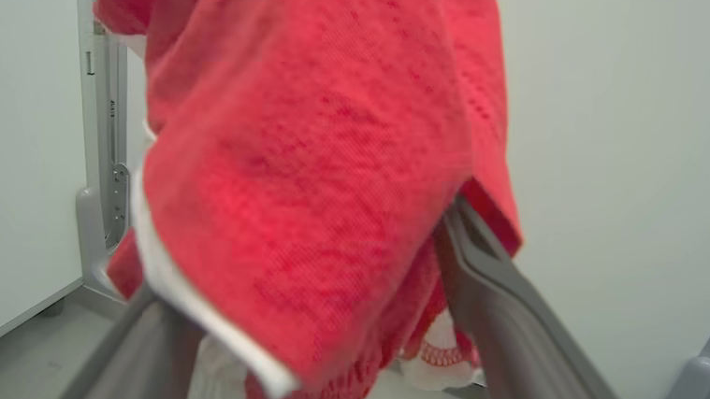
1. Can you tell how far the spot at 25,398 is from the camera?
Options: 25.6 inches | 52.5 inches
25.6 inches
2. Going by depth from the camera, is the spot at 697,128 the nearer one relative to the spot at 476,284?
Options: No | Yes
No
3. what's the real distance the spot at 26,332 to the spot at 25,398
Options: 10.3 inches | 5.6 inches
5.6 inches
4. Estimate the camera's range to the spot at 560,291.
Options: 39.1 inches | 26.9 inches
26.9 inches
5. Distance of the spot at 702,274 from the lens?
Options: 24.4 inches | 15.7 inches
24.4 inches
6. distance camera the spot at 41,368
Options: 27.5 inches | 14.6 inches
27.5 inches
